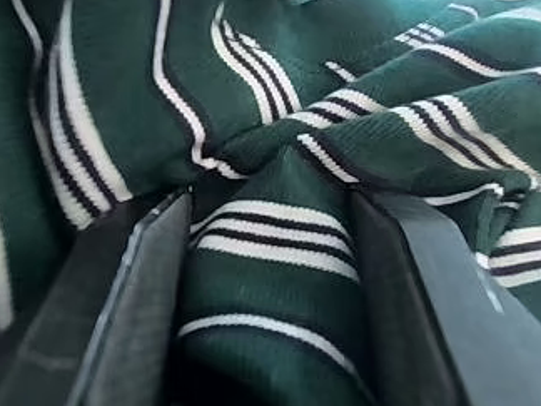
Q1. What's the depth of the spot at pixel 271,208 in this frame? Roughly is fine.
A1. Approx. 0.09 m.

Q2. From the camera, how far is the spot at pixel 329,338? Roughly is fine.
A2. Approx. 0.08 m.

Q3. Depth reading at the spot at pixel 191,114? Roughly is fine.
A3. Approx. 0.09 m.

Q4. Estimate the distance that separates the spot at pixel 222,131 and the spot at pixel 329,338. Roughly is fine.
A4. Approx. 0.04 m.

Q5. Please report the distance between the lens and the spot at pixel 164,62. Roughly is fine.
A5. Approx. 0.08 m.

